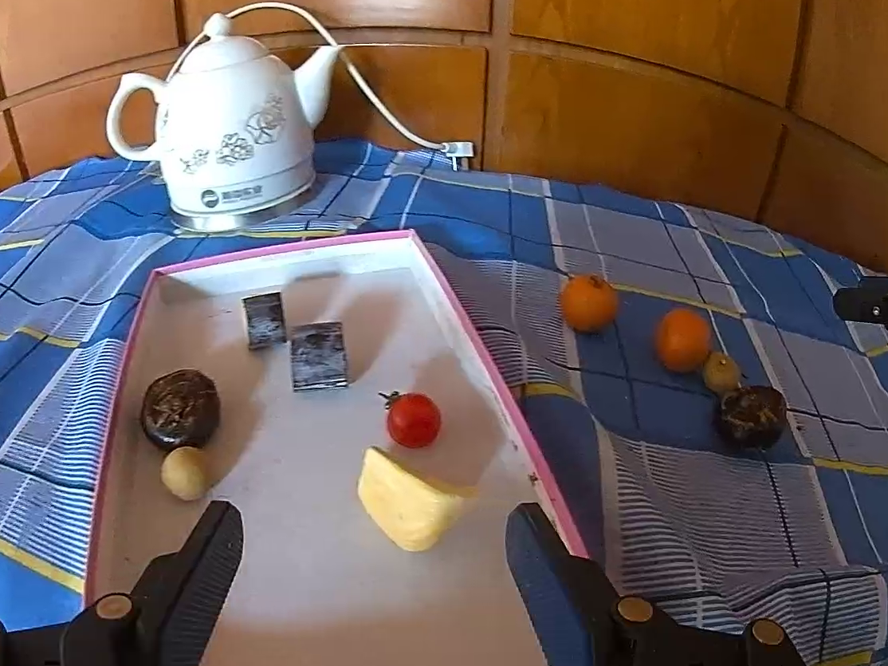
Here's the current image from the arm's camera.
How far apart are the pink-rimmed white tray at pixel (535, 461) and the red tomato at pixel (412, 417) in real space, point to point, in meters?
0.059 m
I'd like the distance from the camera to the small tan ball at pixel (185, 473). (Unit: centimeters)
20.4 cm
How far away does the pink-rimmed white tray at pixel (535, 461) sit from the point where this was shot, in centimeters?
19.7 cm
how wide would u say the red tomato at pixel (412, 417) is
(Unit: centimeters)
2.6 cm
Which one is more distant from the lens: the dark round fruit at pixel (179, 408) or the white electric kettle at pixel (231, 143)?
the white electric kettle
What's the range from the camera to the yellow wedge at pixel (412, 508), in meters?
0.177 m
